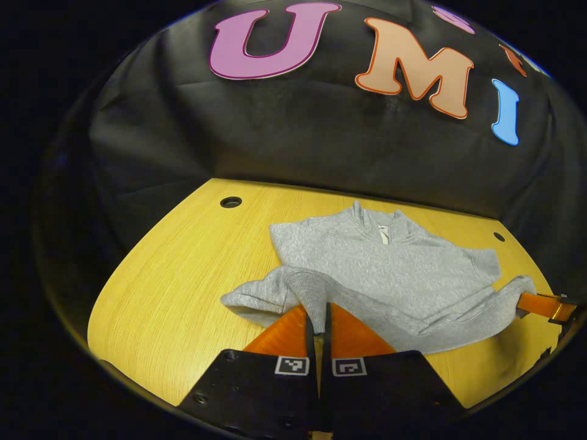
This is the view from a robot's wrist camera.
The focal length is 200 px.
Query: How far is the yellow counter at 175,287 from me, looking through this camera?
A) 3 cm
B) 13 cm
C) 7 cm
D) 24 cm
Result: D
Query: Which is the more distant of the surface at 287,134 and the grey garment at 383,268?
A) the surface at 287,134
B) the grey garment at 383,268
Result: A
Query: How far back from the lens is the surface at 175,305?
A) 21 cm
B) 33 cm
C) 52 cm
Result: A
